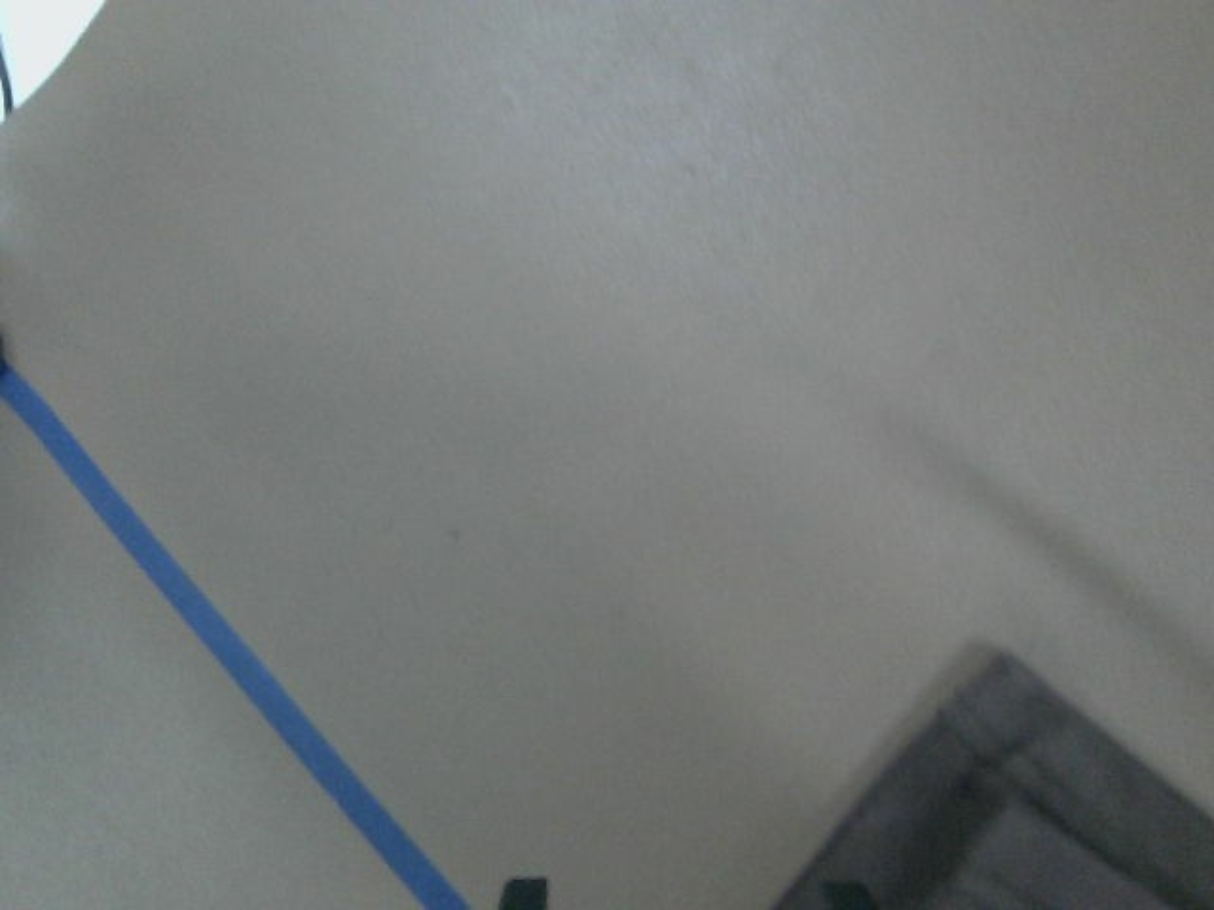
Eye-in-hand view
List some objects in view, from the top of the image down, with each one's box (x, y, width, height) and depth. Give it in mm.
- blue tape strip: [0, 362, 469, 548]; 263 mm
- dark gray cloth: [778, 656, 436, 254]; 203 mm

